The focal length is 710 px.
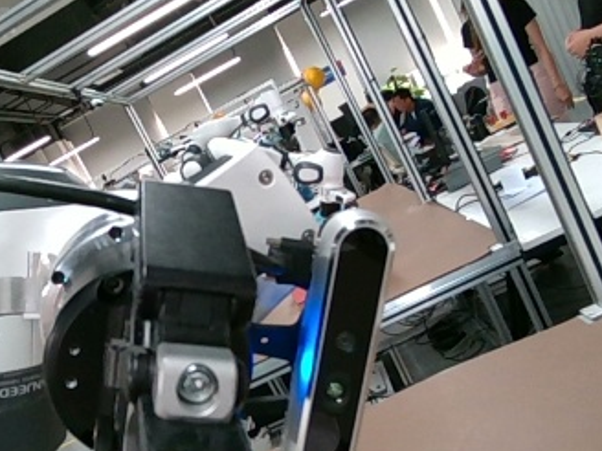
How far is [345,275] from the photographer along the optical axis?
201mm

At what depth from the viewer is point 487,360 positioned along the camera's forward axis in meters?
1.327

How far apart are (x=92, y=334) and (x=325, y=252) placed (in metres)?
0.077

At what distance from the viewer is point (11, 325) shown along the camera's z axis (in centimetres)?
29.0

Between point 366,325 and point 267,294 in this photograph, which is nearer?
point 366,325

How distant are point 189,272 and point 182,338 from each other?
14 millimetres

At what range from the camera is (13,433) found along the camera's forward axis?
300 mm

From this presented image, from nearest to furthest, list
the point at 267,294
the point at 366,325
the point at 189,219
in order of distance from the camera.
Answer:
the point at 189,219, the point at 366,325, the point at 267,294

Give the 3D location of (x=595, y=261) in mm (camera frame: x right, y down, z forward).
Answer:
(527, 69, 1360)

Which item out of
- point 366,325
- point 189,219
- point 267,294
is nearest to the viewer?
point 189,219

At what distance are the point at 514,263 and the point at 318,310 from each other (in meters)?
1.904

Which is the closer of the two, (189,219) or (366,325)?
(189,219)

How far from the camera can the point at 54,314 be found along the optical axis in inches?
9.06

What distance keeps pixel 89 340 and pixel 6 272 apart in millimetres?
92

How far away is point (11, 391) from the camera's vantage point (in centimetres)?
29.6

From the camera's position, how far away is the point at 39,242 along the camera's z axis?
0.943ft

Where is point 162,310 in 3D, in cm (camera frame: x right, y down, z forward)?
(-2.9, 1.8, 14.6)

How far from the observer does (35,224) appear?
0.286 metres

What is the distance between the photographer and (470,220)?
2524 millimetres

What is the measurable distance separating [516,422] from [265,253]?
3.095ft

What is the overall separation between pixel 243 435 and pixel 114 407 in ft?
0.230

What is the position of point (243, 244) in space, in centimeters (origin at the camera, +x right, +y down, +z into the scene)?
(-1.3, 0.5, 16.3)
